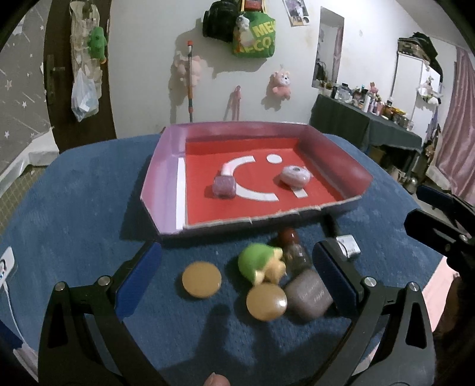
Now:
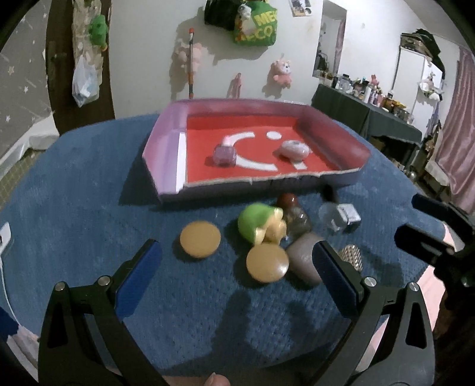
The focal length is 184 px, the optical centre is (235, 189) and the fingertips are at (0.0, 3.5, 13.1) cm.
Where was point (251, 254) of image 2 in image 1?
[251, 294]
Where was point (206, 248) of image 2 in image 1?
[207, 288]
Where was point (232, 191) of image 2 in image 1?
[232, 229]
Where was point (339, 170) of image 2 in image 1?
[340, 199]
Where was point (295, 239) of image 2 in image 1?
[294, 276]
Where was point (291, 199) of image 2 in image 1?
[291, 235]
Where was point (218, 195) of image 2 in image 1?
[218, 232]
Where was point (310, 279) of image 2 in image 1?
[308, 315]
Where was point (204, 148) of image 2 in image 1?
[203, 177]
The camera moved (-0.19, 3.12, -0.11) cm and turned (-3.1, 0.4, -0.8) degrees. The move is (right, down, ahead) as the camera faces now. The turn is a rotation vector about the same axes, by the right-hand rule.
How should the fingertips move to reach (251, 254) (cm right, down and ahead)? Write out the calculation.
Same point in image 1: (251, 294)
Lens distortion: too large to triangulate
Depth by eye ≈ 15.3 cm
Right of the camera ≈ 1.3 cm
Down from the camera ≈ 5.7 cm
From the fingertips = (right, down, depth) − fingertips = (1.3, 5.7, 15.3) − (0.0, 3.5, 13.1) = (1.3, 2.2, 2.2) cm
If I closed now, would that point be between the fingertips? no
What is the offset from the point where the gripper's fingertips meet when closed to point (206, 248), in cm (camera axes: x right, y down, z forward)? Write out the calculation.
Same point in image 1: (207, 288)
Lens distortion: too large to triangulate
Depth by eye ≈ 15.7 cm
Right of the camera ≈ -2.6 cm
Down from the camera ≈ 5.2 cm
From the fingertips = (right, down, depth) − fingertips = (-2.6, 5.2, 15.7) − (0.0, 3.5, 13.1) = (-2.6, 1.7, 2.6) cm
If I closed now, would that point be between the fingertips? no
